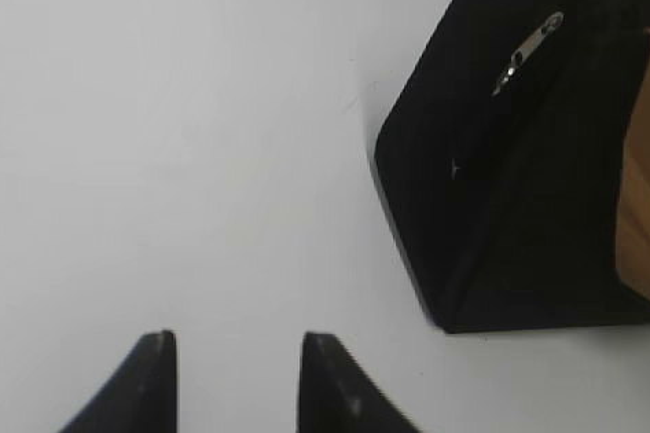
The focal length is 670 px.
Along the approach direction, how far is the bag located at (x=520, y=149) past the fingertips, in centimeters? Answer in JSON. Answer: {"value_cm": 20.6}
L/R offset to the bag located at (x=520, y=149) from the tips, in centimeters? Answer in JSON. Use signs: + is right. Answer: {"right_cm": 13.3}
